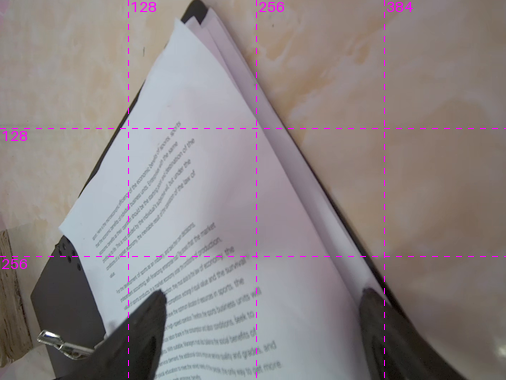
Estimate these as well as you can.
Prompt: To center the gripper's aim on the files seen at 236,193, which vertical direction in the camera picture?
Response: up

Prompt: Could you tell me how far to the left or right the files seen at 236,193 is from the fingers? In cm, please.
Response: left 1.1 centimetres

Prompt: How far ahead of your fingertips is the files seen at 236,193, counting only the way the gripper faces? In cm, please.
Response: ~3.7 centimetres

